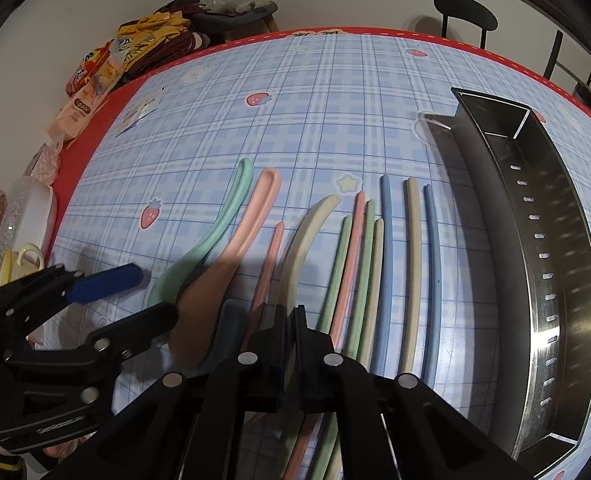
Locate the beige spoon and estimate the distance from the camera (cm). It may not be in the frame, in which case answer n/a.
(302, 240), 14.7 centimetres
